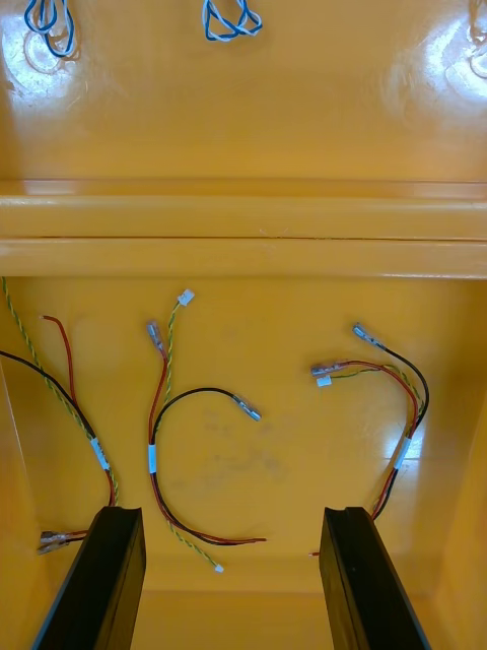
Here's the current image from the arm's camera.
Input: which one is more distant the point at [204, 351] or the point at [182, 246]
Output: The point at [204, 351]
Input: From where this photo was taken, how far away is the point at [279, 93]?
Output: Approx. 19.0 cm
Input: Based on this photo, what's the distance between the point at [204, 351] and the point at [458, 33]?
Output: Approx. 20.0 cm
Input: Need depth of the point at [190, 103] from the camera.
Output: Approx. 19.1 cm
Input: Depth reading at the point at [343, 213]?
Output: Approx. 14.8 cm
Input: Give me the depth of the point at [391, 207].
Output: Approx. 14.6 cm
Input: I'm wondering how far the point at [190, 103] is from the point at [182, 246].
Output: Approx. 8.6 cm
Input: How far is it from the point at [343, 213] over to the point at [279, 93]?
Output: Approx. 8.3 cm
